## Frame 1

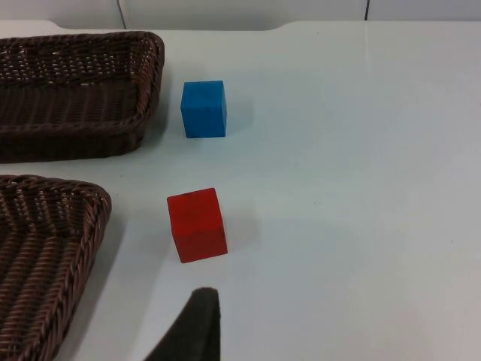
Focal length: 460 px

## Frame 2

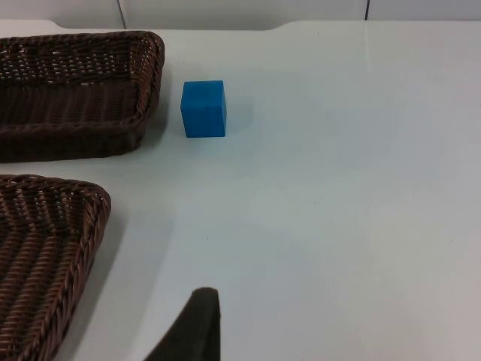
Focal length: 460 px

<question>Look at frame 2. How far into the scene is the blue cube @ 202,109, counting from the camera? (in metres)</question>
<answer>0.54 meters.</answer>
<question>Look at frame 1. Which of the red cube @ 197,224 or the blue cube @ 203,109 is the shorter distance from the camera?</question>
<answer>The red cube.</answer>
